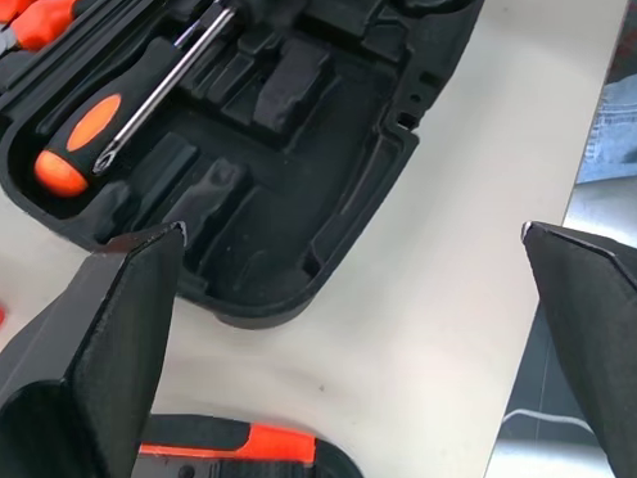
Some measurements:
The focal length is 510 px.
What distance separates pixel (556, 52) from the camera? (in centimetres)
Around 27.2 centimetres.
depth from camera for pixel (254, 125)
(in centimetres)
21.8 centimetres from the camera.
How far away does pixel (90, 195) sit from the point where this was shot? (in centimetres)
Roughly 19.7 centimetres from the viewpoint.
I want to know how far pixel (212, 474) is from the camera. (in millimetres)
161 millimetres, roughly.
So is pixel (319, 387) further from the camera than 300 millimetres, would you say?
No.
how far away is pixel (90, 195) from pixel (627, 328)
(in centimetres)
Best guess: 18.5 centimetres.
